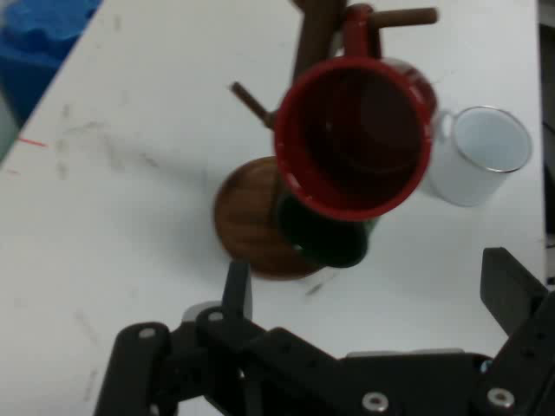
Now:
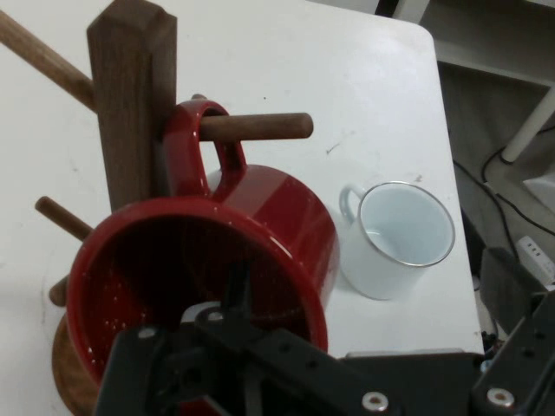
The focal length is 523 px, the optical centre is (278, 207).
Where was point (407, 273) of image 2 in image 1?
[489, 179]
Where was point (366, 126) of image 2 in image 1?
[464, 67]
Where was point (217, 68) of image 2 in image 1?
hidden
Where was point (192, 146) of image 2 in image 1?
[359, 29]
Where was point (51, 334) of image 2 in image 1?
[211, 199]
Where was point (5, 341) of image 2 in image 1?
[180, 200]
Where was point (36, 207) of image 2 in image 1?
[230, 89]
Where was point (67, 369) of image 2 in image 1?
[224, 221]
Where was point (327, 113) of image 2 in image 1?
[430, 54]
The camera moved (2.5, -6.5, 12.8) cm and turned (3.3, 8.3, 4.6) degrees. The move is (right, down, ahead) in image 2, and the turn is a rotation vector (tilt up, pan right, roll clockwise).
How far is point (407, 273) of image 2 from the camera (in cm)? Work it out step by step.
In image 1: (489, 179)
Lens distortion: small
Without the rotation = (489, 179) rotated by (-3.3, -8.3, -4.6) degrees = (403, 197)
Shift in y = 197 − 273 = -76 px
Pixels from centre = 197 − 207 = -10 px
Depth = (focal length × move down − pixels from centre × move ahead) ÷ shift = (523 × (-6.5) − (-10) × 12.8) ÷ (-76) = (-3399.5 − (-128)) ÷ (-76) = -3271.5 ÷ (-76) = 43.0 cm
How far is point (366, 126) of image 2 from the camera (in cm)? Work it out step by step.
In image 1: (464, 67)
Lens distortion: small
Without the rotation = (464, 67) rotated by (-3.3, -8.3, -4.6) degrees = (371, 93)
Shift in y = 93 − 126 = -33 px
Pixels from centre = 93 − 207 = -114 px
Depth = (focal length × move down − pixels from centre × move ahead) ÷ shift = (523 × (-6.5) − (-114) × 12.8) ÷ (-33) = (-3399.5 − (-1459.2)) ÷ (-33) = -1940.3 ÷ (-33) = 58.8 cm
